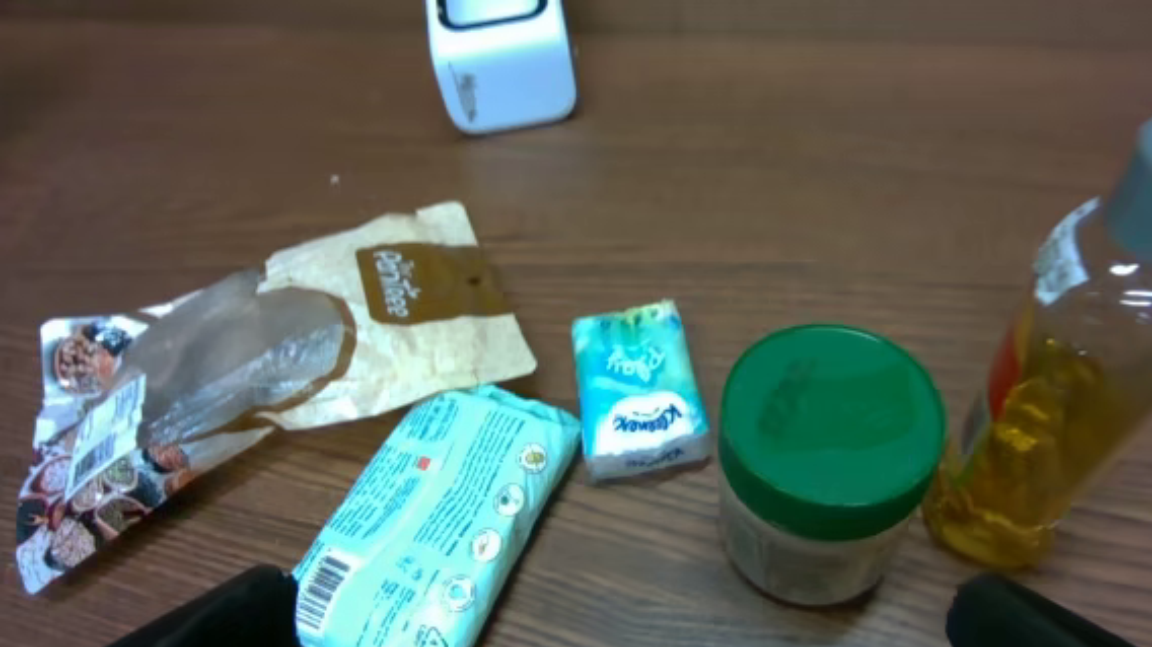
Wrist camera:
Not the length, the width: how wide is the snack packet at (637, 392)?
Options: 102 mm | 48 mm
48 mm
Which sits closer to the camera, the rounded white scanner at (497, 39) or the snack packet at (637, 392), in this frame?
Options: the rounded white scanner | the snack packet
the snack packet
